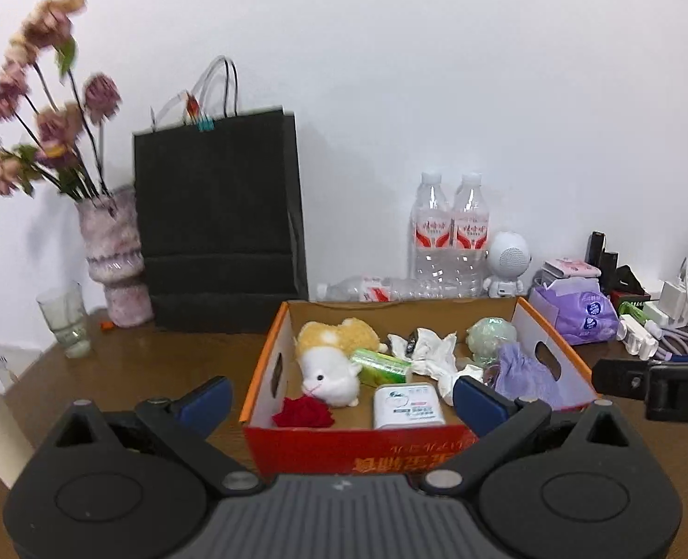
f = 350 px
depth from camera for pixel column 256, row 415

27 cm

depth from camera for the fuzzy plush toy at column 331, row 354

37 cm

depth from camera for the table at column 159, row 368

42 cm

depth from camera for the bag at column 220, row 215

46 cm

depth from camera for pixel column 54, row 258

61 cm

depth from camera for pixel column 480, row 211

51 cm

